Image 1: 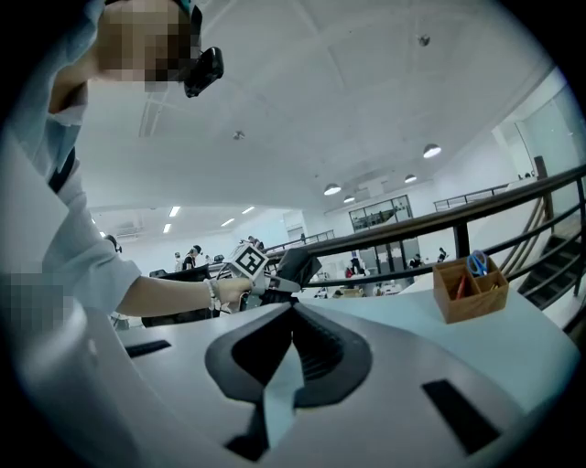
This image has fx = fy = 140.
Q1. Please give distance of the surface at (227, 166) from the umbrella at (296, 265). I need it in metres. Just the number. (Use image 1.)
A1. 3.29

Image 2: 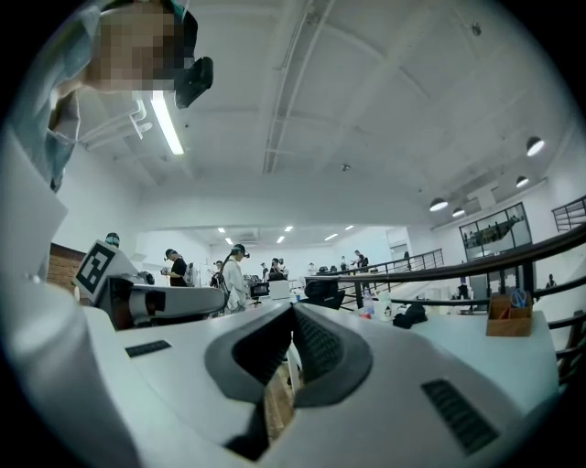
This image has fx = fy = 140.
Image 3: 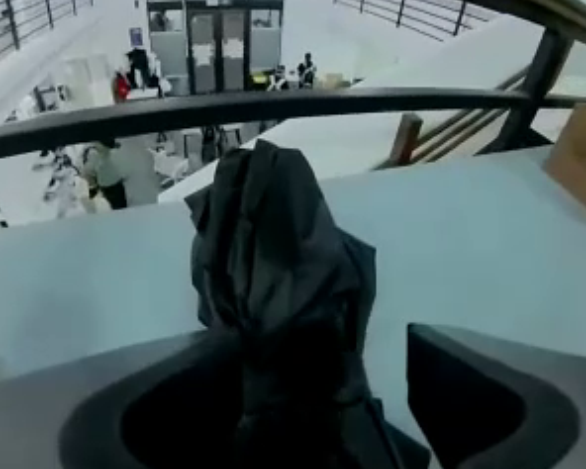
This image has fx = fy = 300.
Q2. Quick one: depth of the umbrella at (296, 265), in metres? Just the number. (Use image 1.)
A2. 0.40

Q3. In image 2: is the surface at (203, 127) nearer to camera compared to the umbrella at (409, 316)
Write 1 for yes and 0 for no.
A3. 0

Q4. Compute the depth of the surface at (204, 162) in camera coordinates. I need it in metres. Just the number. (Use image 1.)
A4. 2.35

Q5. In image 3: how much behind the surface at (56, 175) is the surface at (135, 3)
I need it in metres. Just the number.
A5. 0.89

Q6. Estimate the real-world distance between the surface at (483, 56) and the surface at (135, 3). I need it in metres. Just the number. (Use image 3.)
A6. 6.65

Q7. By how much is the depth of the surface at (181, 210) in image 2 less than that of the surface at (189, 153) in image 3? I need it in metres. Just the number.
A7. 3.08

